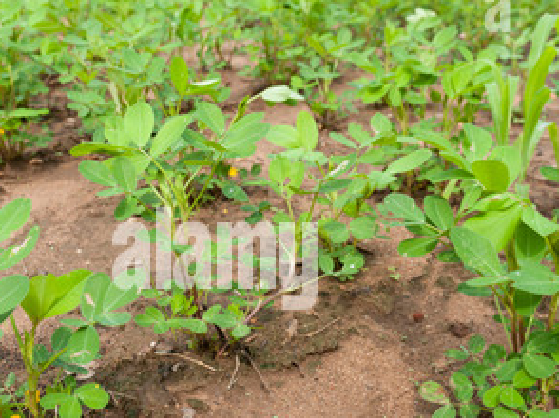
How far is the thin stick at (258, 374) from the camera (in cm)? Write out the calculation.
Edge pixels: (244, 349), (269, 393)
Physical size ≈ 4.1 cm
Size in the image = √((269 − 244)² + (393 − 349)²) = 51 px
Focal length ≈ 900 px
Depth = focal length × physical size / size in the image = 900 × 4.1 / 51 = 72.4 cm
